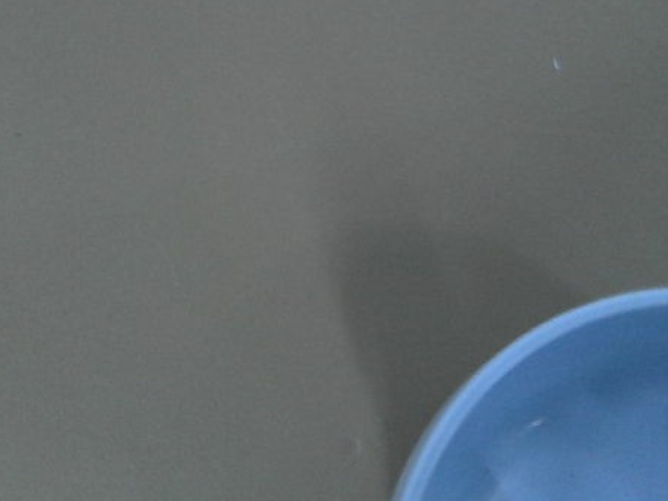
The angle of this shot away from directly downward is 3 deg.
